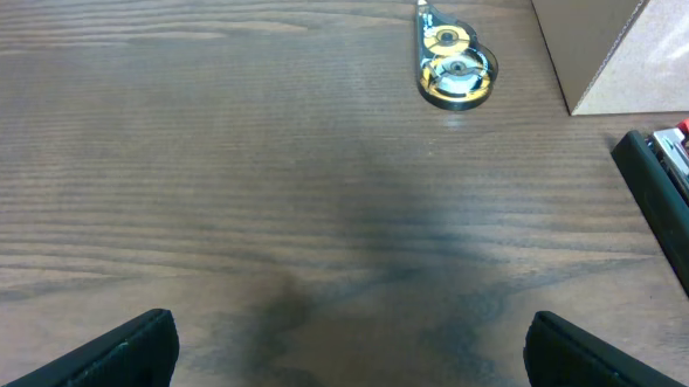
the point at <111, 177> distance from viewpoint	8.9 in.
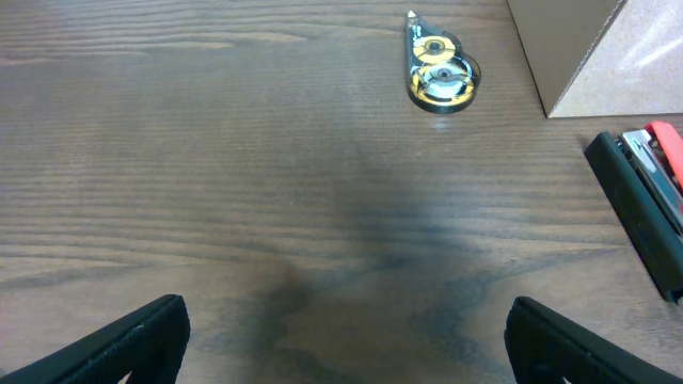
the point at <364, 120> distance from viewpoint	9.0 in.
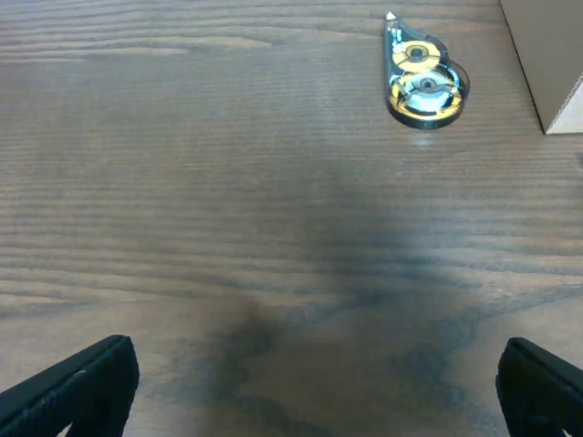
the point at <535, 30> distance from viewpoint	8.7 in.
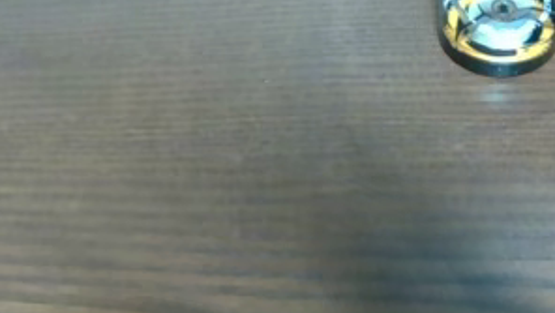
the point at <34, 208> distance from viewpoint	8.8 in.
